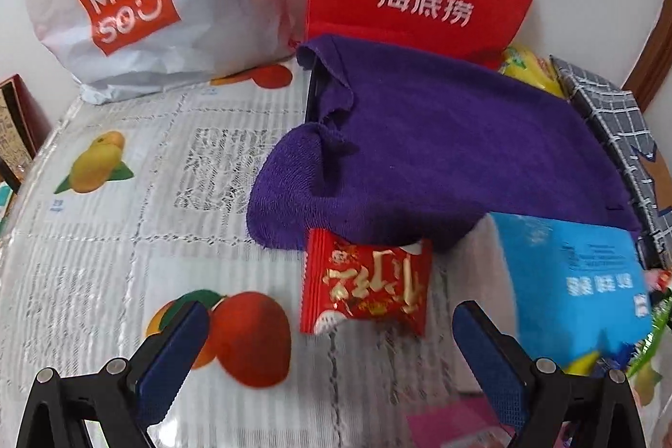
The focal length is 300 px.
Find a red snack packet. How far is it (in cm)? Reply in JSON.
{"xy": [367, 287], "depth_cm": 14.0}
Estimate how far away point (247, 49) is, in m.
0.243
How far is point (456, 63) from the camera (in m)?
0.262
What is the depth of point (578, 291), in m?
0.107
